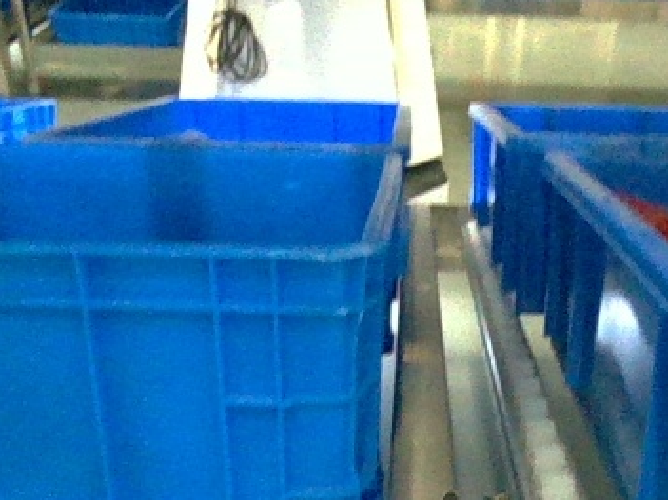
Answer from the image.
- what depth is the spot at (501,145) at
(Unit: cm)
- 74.0 centimetres
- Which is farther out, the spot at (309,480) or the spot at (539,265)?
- The spot at (539,265)
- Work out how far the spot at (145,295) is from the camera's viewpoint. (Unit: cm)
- 36.4 centimetres
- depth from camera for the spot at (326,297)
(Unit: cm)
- 35.7 centimetres
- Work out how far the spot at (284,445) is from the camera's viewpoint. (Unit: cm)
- 37.9 centimetres
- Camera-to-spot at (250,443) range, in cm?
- 38.2 centimetres
